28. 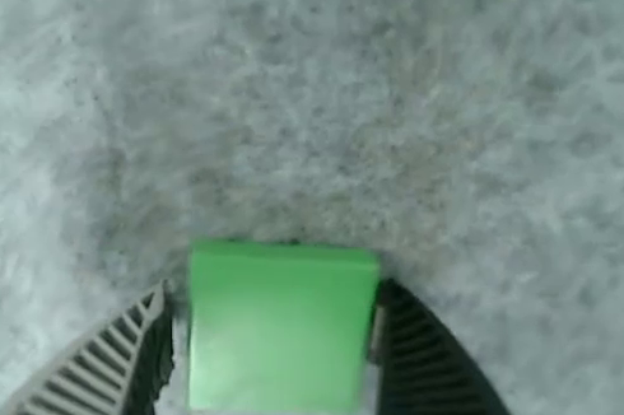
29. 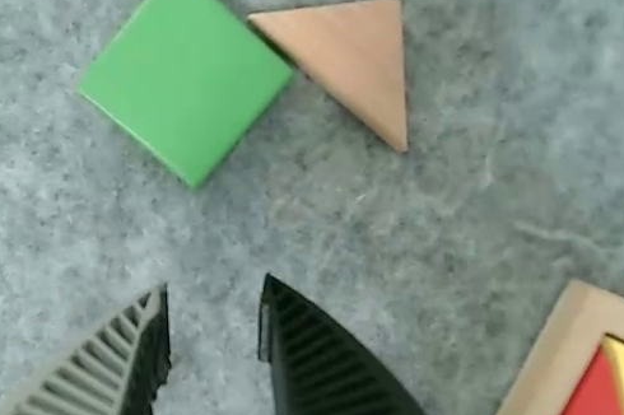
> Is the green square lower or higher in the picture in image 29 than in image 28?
higher
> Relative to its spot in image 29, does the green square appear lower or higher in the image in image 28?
lower
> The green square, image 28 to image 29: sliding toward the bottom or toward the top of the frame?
toward the top
